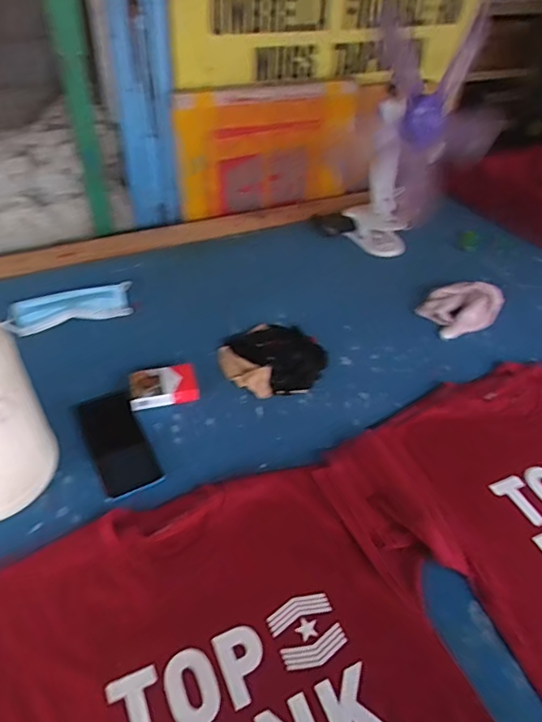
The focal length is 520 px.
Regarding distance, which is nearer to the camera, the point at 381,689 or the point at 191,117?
the point at 381,689

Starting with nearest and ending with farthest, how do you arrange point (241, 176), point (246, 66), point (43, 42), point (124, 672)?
point (124, 672) < point (43, 42) < point (246, 66) < point (241, 176)

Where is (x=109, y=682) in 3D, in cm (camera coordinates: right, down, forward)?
(-15.5, 31.0, 49.8)

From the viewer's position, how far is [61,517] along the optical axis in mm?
615

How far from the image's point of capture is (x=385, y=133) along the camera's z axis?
925mm

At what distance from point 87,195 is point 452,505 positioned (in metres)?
0.964

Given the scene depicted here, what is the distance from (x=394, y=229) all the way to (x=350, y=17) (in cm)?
46.1

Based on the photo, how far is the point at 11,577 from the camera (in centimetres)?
56.1

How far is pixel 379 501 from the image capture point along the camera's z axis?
655 mm

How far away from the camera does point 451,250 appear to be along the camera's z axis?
1.099 m

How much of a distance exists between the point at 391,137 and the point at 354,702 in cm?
87.9

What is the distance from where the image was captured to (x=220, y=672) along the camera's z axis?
0.511 m

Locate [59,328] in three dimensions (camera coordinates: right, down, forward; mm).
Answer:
(-348, -54, 851)

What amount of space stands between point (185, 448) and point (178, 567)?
0.171m

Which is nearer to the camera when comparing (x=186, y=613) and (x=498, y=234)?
(x=186, y=613)

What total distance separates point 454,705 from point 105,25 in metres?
1.179

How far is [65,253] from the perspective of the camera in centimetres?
101.3

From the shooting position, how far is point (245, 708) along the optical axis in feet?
1.611

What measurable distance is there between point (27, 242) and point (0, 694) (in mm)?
915

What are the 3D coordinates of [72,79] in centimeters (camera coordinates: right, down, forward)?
(-36.6, -51.8, 95.2)

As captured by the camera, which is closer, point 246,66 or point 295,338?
point 295,338

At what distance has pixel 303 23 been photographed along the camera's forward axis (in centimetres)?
108.3

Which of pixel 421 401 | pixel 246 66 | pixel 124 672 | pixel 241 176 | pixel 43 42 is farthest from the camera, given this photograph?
pixel 241 176
